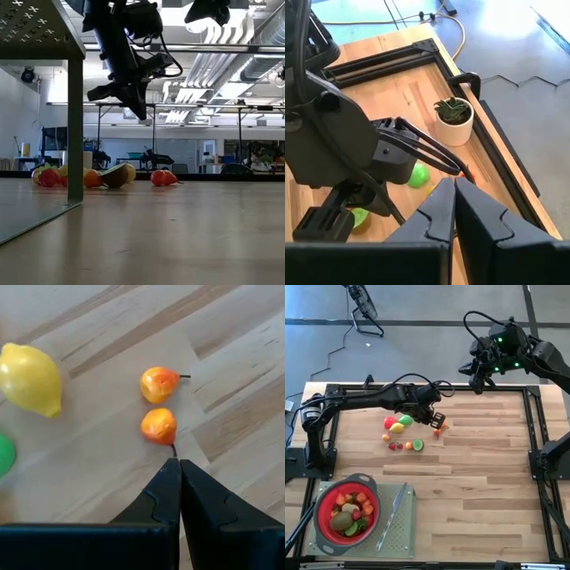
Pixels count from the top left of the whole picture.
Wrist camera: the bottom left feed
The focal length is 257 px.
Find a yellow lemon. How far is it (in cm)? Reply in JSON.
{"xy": [28, 379], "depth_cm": 17.9}
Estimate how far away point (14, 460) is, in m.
0.210
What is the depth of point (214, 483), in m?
0.081
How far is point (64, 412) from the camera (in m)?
0.220
